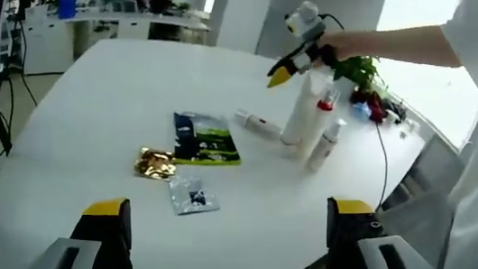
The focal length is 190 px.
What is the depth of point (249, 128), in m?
0.439
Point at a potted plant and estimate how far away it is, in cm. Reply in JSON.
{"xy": [358, 69], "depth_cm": 81.6}
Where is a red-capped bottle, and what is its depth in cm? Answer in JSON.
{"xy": [319, 121], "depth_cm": 35.0}
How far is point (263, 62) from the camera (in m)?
1.128
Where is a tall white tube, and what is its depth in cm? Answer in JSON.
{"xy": [302, 109], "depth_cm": 32.8}
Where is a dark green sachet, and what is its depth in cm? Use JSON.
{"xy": [203, 141], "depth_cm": 36.0}
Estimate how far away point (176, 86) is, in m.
0.539
